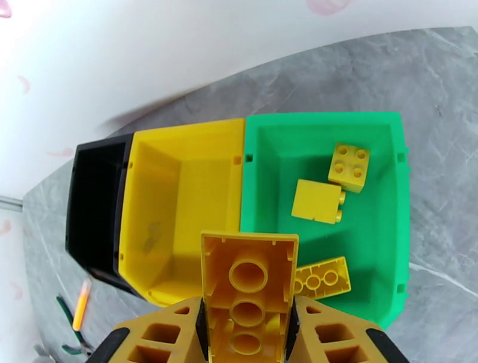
Would you need to add to the green bin @ <382, 257>'s x-coordinate to reach the centre's x? No.
If the green bin @ <382, 257> were pushed a little toward the right edge of the frame, would it get farther from the centre? Yes.
